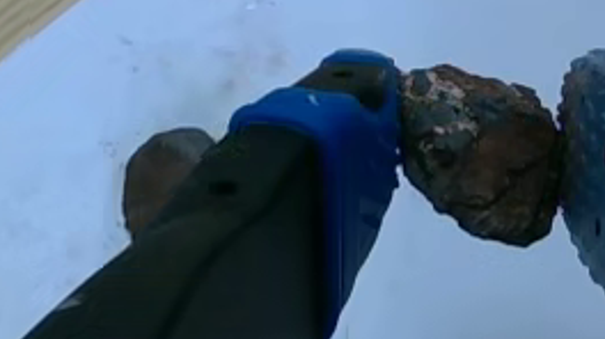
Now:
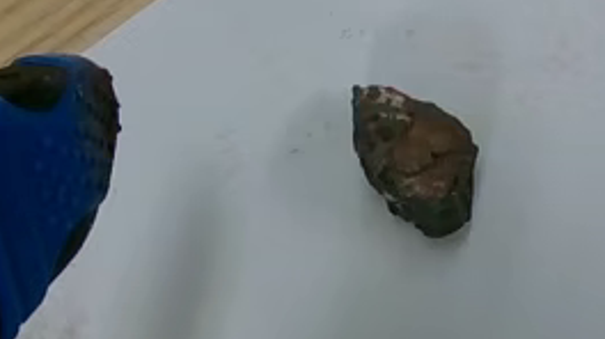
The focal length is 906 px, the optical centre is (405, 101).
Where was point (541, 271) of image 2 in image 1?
out of view
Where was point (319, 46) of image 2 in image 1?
out of view
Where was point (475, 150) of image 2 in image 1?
moved
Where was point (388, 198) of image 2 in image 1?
moved
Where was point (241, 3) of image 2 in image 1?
out of view
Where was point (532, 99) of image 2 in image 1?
out of view
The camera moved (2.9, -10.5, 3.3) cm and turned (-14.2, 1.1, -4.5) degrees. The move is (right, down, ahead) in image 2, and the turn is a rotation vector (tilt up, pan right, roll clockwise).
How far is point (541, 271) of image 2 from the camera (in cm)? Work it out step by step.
Same point in image 1: out of view, so can't triangulate
Depth: about 16.3 cm
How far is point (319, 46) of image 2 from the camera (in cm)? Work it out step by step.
Same point in image 1: out of view, so can't triangulate
Depth: about 16.1 cm
